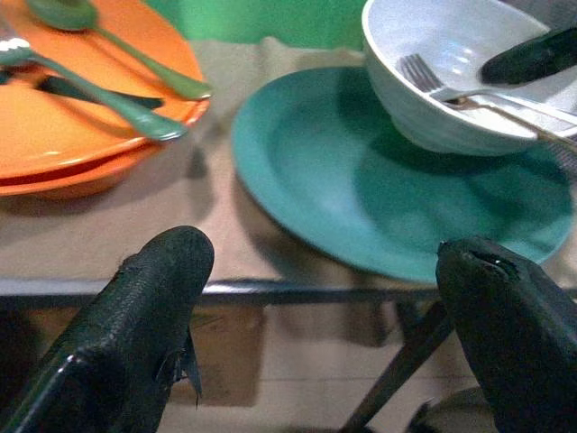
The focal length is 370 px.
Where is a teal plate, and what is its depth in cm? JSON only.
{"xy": [323, 160], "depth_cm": 26.3}
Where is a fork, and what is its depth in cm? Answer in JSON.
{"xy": [413, 67], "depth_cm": 27.8}
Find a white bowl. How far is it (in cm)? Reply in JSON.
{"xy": [455, 33], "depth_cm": 28.9}
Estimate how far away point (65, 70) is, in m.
0.210
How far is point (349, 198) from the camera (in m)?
0.246
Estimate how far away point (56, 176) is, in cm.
16.5
